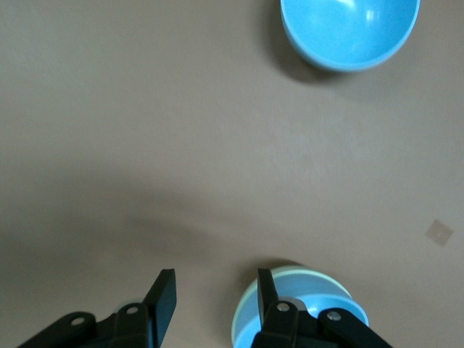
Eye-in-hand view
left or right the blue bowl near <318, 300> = right
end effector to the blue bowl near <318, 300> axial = 0.079 metres
